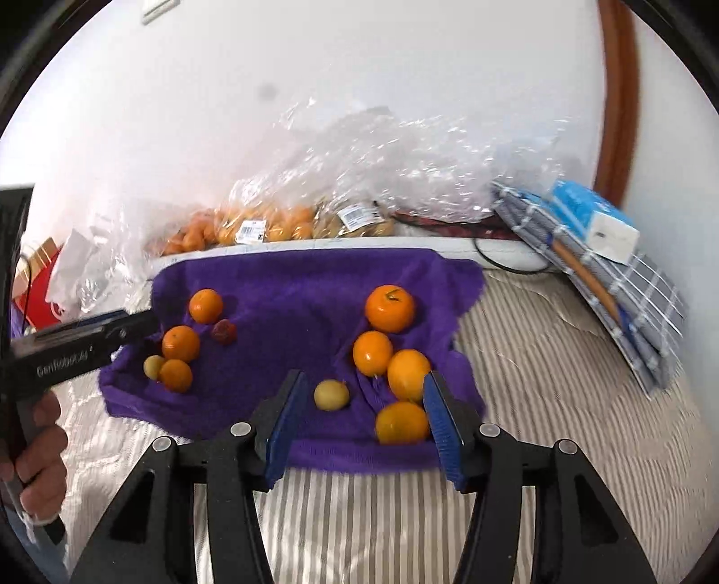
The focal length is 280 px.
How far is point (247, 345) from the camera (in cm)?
25.1
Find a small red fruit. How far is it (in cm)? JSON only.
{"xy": [224, 331], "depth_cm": 24.7}
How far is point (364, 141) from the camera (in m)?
0.355
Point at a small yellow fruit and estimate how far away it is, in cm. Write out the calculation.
Location: (331, 394)
Opposite edges: (331, 379), (331, 411)
Size in pixels = 411 - 379 = 32 px
Physical size ≈ 2.4 cm
Distance = focal length * physical size / size in pixels = 280 * 2.4 / 32 = 21.0 cm
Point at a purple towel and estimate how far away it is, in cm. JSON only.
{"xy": [306, 288], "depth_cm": 29.8}
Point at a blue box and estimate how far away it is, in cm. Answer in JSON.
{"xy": [593, 225], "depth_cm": 23.9}
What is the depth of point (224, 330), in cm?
24.8
